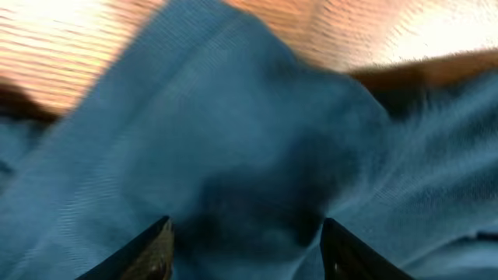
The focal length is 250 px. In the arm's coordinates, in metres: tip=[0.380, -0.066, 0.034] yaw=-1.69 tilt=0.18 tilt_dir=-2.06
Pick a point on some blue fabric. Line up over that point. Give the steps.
Blue fabric: pixel (237, 142)
Spot straight below the gripper: (237, 182)
Error right in the picture ≈ 0.000 m
Error up in the picture ≈ 0.019 m
Picture right, in the arm's axes = (cos(yaw), sin(yaw)) = (cos(-1.69), sin(-1.69)) = (-0.119, -0.993)
Picture up, in the arm's axes = (-sin(yaw), cos(yaw)) = (0.993, -0.119)
Move = error right × picture right + error up × picture up = 0.000 × (-0.119, -0.993) + 0.019 × (0.993, -0.119) = (0.019, -0.002) m
New position = tip + move = (0.380, -0.066) + (0.019, -0.002) = (0.399, -0.068) m
Length of the move = √(0.019² + (-0.002)²) = 0.019 m
Lined up before moving (within 0.02 m)? 0.019 < 0.02, so yes
